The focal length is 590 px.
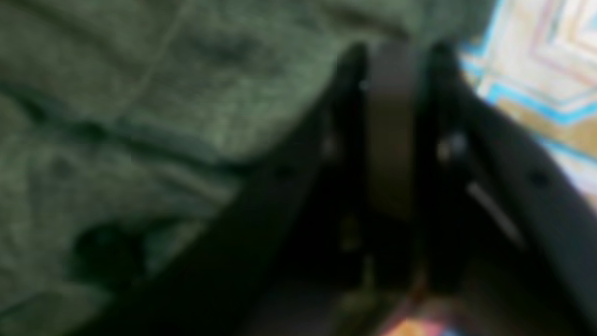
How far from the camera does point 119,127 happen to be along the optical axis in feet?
0.59

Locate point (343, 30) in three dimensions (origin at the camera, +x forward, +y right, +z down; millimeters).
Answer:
(141, 11, -33)

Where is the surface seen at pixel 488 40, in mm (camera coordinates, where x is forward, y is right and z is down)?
(135, 46, -31)

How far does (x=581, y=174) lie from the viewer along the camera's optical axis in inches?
5.30

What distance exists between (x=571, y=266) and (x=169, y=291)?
0.145ft

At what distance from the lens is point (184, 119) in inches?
6.67

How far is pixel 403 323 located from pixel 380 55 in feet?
0.30

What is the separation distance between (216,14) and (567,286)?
122 millimetres

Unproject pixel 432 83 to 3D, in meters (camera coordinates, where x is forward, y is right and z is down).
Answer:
(0.099, 0.023, -0.015)

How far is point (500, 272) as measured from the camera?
7.7cm

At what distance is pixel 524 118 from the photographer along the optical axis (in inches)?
5.41

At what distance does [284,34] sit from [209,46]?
2.3 cm

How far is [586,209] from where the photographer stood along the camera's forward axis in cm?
7.1

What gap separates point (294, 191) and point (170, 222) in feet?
0.34

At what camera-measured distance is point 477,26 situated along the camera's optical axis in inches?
5.24

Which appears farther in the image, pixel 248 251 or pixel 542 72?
pixel 542 72

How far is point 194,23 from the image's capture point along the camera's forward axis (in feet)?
0.53

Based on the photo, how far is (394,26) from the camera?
13.4cm

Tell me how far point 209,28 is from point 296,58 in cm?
2.7
